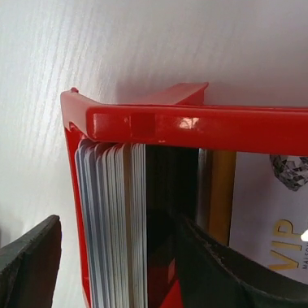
Q: To center the gripper on the tan-gold card located at 217,184, go left or right?
A: right
Q: Out of the credit cards located at 113,226 and the red bin located at 231,128, which is closer to the end effector?
A: the credit cards
Q: Looking down the gripper's axis, how far ahead of the tips is the tan-gold card located at 217,184?
A: 2.0 cm
